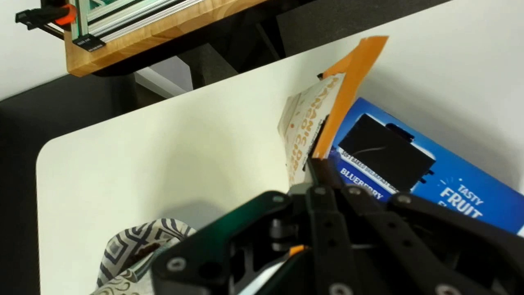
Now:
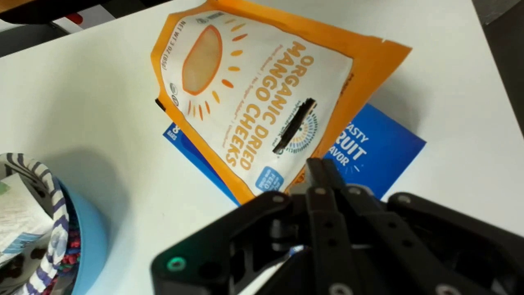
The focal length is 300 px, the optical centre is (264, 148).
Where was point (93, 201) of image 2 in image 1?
hidden
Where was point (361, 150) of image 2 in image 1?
[477, 212]
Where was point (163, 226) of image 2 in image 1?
hidden
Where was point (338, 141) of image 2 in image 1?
[452, 203]
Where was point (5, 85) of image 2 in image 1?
[122, 143]
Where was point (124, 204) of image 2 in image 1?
hidden
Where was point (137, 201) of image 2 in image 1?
hidden
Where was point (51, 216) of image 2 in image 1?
hidden
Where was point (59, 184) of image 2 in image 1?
hidden
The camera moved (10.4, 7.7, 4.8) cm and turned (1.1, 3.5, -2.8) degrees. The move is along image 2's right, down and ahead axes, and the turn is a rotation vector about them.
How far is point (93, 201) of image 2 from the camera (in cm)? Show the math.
In image 1: hidden, so can't triangulate
Depth ≈ 35.2 cm
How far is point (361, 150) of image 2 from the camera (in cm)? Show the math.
In image 1: (477, 212)
Lens distortion: small
With the camera's turn undone = (477, 212) rotated by (-1.1, -3.5, 2.8) degrees = (448, 225)
Parallax in x = 448 - 361 = 87 px
Pixels from centre = 448 - 264 = 184 px
Depth = (focal length * move right - pixels from centre * move ahead) / parallax = (300 * 10.4 - 184 * 4.8) / 87 = (3120 - 883.2) / 87 = 2236.8 / 87 = 25.7 cm
